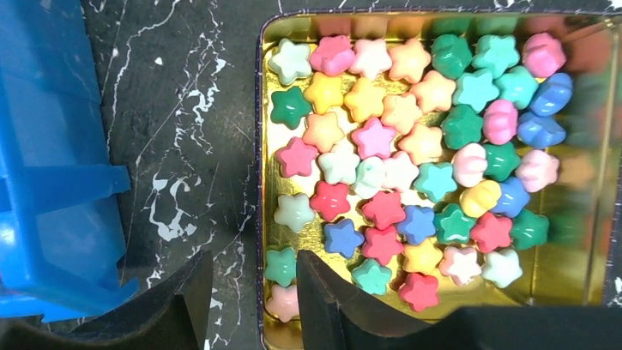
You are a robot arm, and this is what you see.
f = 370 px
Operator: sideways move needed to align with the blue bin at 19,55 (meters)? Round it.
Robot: 0.09 to the left
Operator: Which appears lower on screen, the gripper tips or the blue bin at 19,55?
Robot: the gripper tips
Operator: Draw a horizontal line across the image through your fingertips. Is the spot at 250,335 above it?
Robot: no
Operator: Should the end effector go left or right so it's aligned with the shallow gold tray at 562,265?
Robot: right
